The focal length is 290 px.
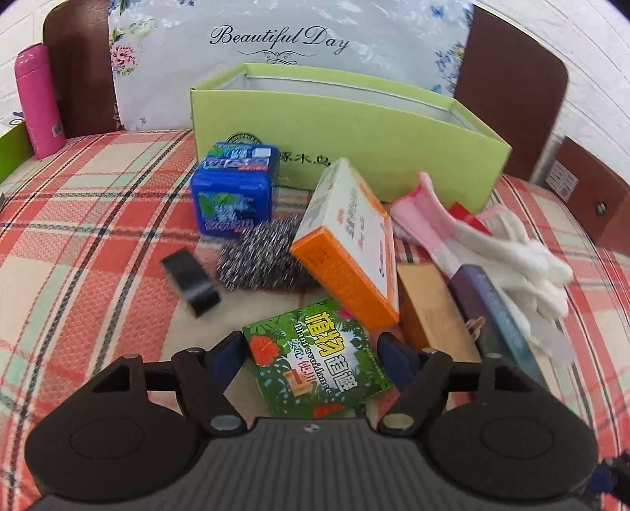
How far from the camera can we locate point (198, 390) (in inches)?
2.86

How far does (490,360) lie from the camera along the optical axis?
0.278 ft

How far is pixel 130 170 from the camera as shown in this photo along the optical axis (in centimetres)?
26.1

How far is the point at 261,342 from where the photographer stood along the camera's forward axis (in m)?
0.14

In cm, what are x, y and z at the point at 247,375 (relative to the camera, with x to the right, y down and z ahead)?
(-3.3, 5.7, 14.2)

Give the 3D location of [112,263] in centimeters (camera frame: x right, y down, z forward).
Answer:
(-14.7, -0.2, 18.1)

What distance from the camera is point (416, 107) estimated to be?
31.8 centimetres

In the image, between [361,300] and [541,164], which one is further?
[541,164]

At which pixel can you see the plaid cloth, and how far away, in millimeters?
(91,252), 185 millimeters

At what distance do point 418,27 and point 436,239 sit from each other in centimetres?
28.0

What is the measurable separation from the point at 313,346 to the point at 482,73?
1.359ft

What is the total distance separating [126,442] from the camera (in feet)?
0.15

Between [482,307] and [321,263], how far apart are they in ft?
0.33

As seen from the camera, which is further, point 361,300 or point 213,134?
point 213,134

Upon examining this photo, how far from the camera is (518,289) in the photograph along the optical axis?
0.565 ft

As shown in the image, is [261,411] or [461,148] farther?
[461,148]

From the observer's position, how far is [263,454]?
50 millimetres

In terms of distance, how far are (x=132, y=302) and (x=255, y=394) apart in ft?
0.33
